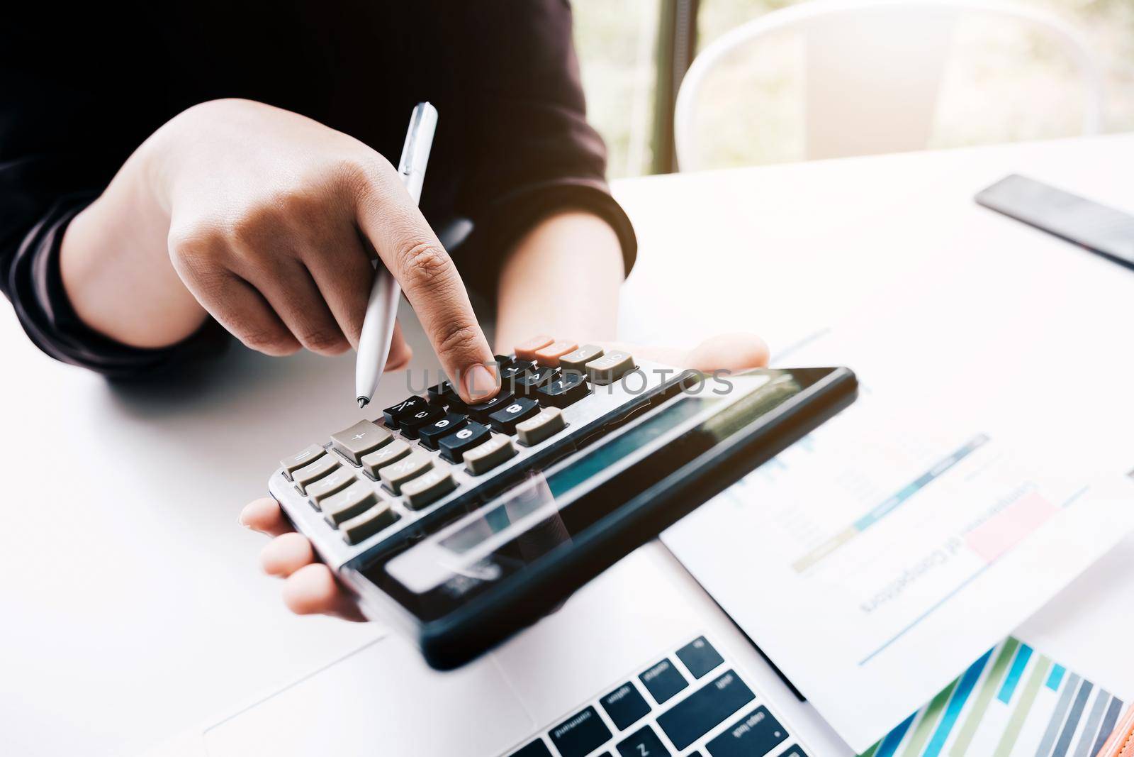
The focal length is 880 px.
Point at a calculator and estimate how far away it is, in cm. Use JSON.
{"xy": [532, 482], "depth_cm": 26.0}
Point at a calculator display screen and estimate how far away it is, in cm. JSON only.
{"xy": [575, 495], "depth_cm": 25.0}
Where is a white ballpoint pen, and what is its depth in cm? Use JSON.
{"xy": [383, 277], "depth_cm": 29.6}
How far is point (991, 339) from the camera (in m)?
0.416
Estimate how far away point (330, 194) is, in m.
0.279
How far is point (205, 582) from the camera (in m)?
0.308
